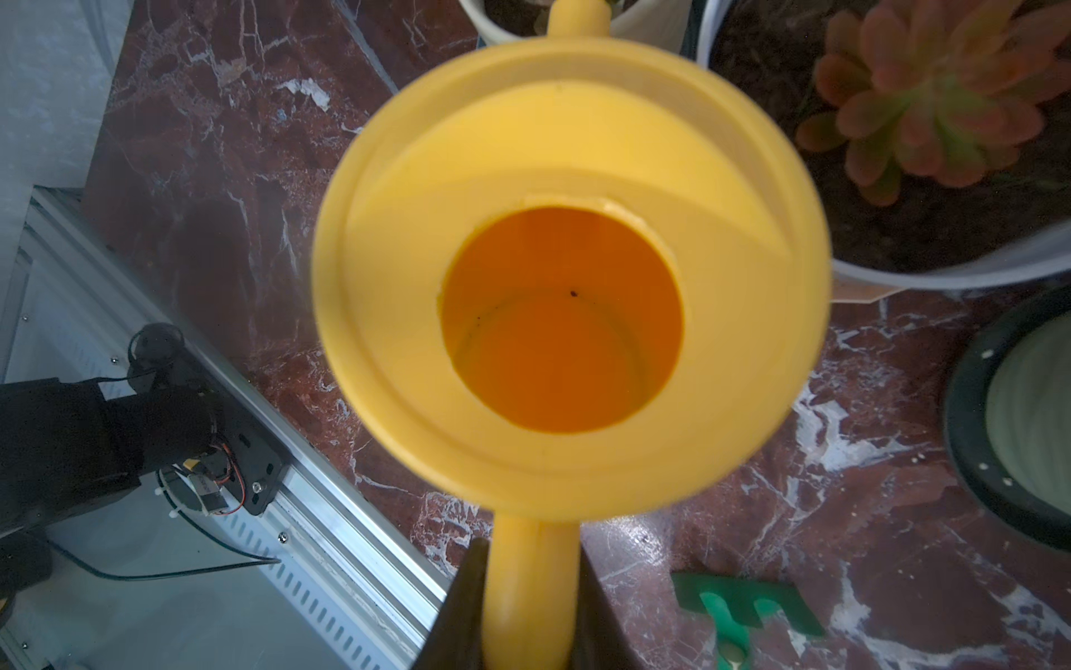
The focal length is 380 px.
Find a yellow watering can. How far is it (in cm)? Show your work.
Location: (574, 168)
Edges: (405, 463), (736, 89)
Span in the image = √((736 - 405)² + (463 - 89)²) = 499 px
True span ≈ 8.8 cm
Distance = focal length · true span / span in the image = 380 · 8.8 / 499 = 6.7 cm
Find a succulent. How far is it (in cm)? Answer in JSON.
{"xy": [935, 75], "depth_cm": 11.0}
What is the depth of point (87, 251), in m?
0.40
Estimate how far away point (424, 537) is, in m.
0.31
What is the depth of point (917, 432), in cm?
20.8
